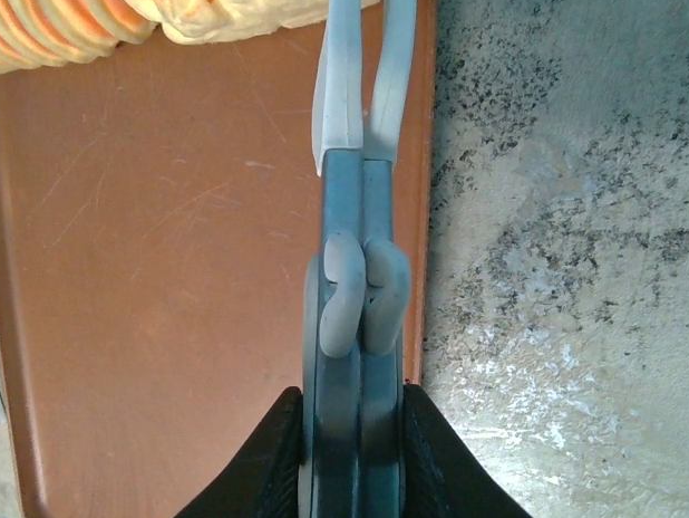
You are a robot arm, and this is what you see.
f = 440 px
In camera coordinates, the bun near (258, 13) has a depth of 0.150 m.
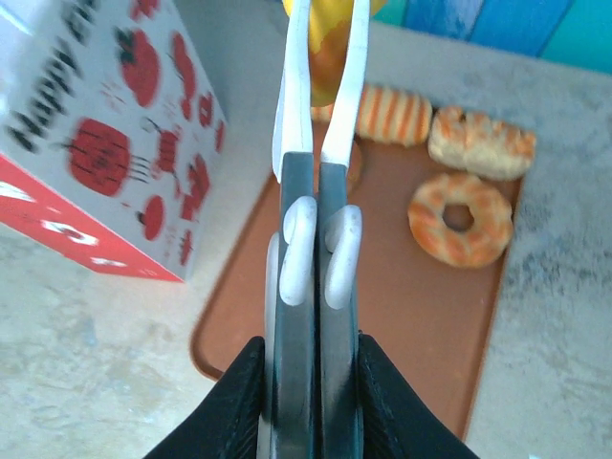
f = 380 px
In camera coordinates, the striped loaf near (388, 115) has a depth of 0.421 m.
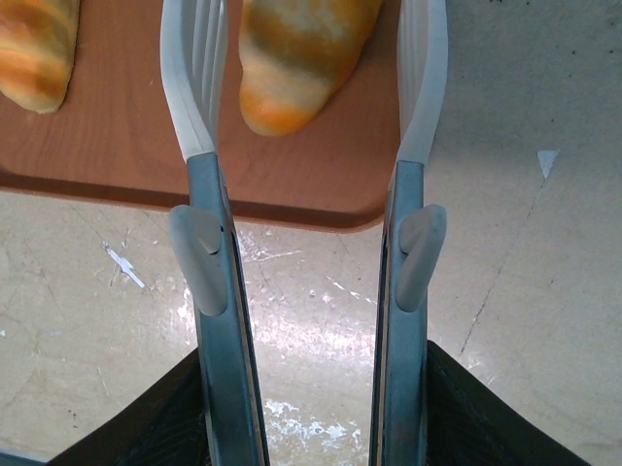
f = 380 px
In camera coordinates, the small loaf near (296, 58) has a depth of 0.161 m.
